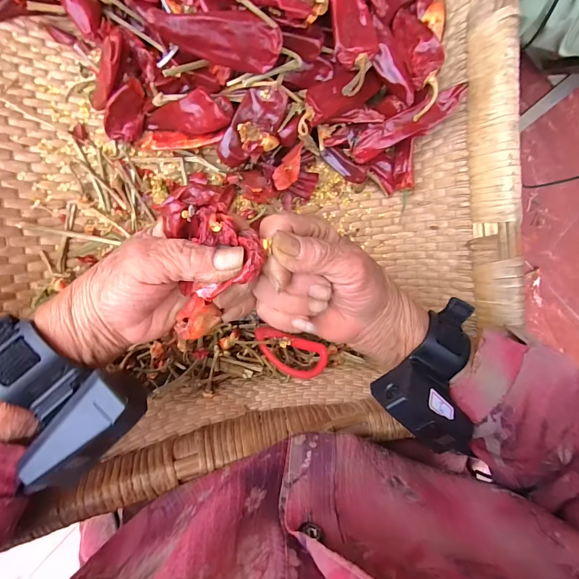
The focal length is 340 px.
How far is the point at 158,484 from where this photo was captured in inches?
9.47

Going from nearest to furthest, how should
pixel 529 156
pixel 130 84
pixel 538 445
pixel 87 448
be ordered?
pixel 87 448
pixel 538 445
pixel 130 84
pixel 529 156

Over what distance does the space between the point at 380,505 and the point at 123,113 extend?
0.360 m

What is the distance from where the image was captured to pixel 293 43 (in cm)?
26.8

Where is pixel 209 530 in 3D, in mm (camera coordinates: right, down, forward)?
(-40, 120, 169)

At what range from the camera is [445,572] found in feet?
0.571

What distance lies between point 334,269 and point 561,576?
0.189m

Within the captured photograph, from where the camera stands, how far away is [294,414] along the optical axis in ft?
0.940

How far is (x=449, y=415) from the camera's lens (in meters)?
0.219

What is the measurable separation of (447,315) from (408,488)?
0.405 ft

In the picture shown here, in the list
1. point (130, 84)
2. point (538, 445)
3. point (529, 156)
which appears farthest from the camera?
point (529, 156)

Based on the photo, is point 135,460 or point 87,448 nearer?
point 87,448

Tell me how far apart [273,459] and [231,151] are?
24.8cm

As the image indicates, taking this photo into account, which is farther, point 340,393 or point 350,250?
point 340,393

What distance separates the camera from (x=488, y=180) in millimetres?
303

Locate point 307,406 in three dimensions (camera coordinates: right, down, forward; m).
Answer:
(0.016, 0.102, 0.297)

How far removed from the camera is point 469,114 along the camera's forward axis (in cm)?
31.3

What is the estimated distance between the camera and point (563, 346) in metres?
0.914

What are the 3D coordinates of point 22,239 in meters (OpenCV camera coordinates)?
(-0.228, -0.042, 0.290)

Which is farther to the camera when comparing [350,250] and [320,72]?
[320,72]

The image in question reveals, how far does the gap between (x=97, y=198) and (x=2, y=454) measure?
0.218m

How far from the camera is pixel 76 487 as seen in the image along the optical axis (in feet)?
0.764

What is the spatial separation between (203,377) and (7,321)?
15.7 centimetres
